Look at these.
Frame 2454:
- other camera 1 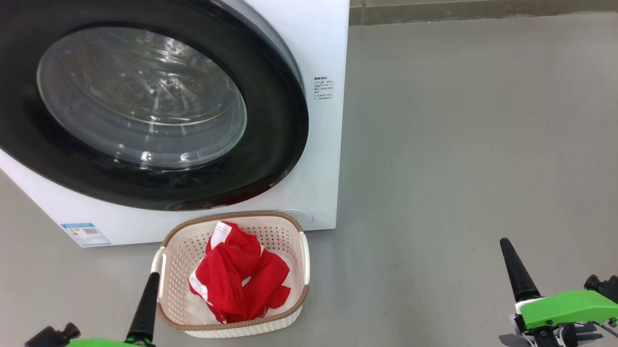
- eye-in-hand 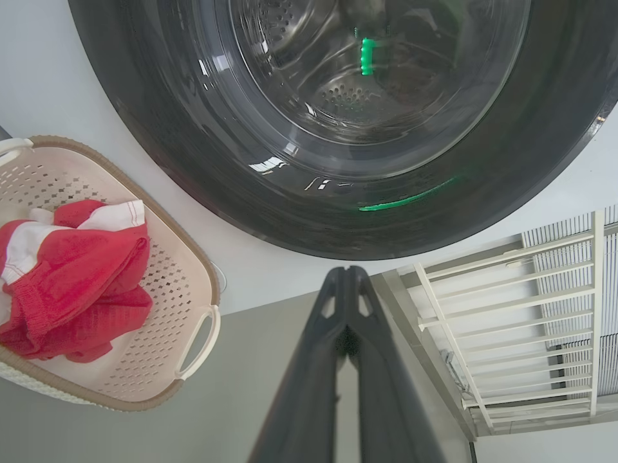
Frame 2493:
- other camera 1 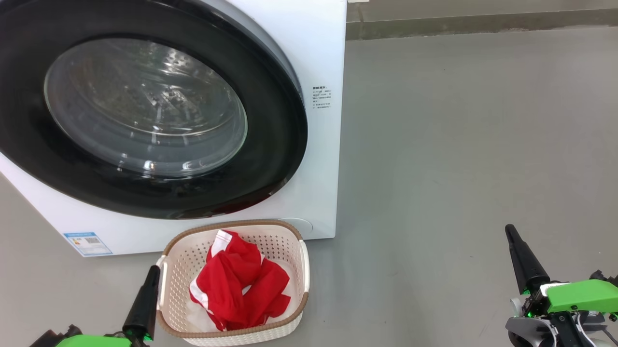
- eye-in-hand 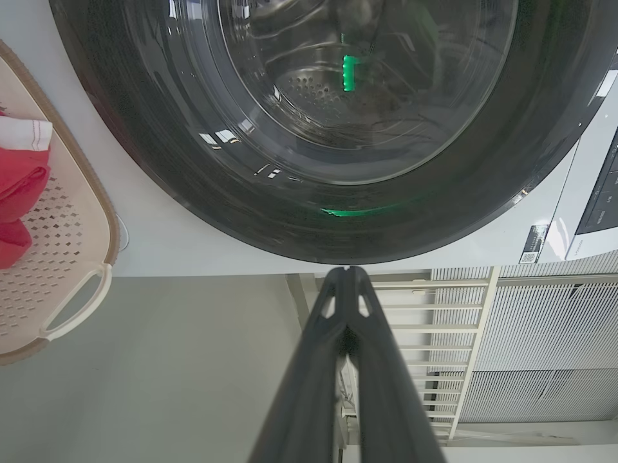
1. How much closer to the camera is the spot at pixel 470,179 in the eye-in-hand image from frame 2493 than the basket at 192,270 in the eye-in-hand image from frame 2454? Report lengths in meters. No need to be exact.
0.17
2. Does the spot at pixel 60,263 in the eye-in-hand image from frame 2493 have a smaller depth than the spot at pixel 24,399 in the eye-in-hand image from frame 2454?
no
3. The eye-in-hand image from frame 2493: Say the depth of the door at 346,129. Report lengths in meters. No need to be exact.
0.39
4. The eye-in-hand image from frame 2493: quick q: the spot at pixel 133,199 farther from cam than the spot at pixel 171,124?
yes
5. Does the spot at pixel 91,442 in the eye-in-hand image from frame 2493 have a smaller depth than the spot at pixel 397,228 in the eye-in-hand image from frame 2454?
no
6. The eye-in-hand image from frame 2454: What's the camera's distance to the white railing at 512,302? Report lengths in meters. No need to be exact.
1.58
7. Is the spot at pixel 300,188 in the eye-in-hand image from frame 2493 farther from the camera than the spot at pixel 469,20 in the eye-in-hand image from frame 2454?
yes
